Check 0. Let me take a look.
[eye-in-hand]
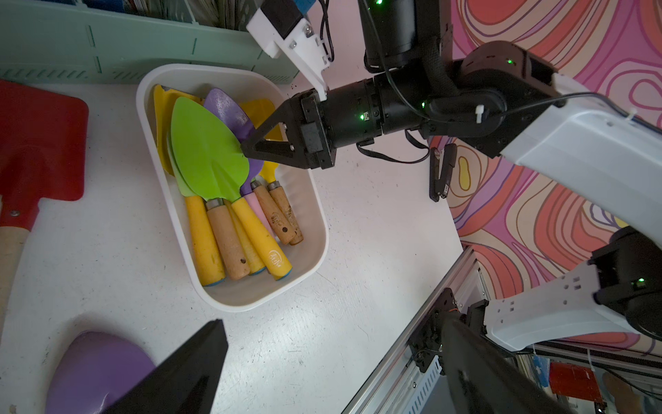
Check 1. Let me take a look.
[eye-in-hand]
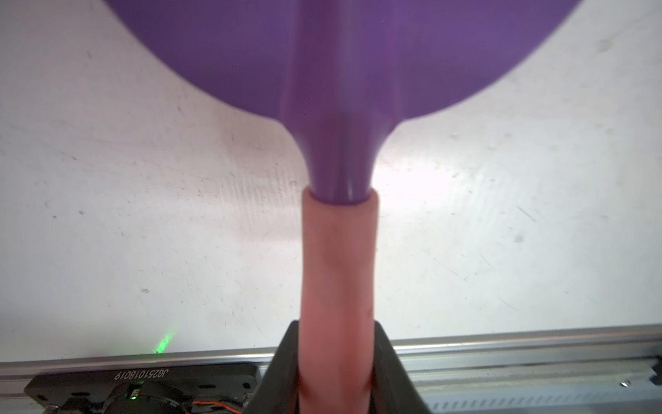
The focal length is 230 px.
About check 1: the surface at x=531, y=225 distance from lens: 14.9 centimetres
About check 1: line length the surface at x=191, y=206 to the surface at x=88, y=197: 5.4 centimetres
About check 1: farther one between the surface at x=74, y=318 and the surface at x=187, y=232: The surface at x=74, y=318
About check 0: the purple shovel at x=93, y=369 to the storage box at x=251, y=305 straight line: 13.4 centimetres
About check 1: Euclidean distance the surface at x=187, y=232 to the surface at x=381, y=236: 11.9 centimetres
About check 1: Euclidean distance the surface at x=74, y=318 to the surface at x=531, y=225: 32.8 centimetres
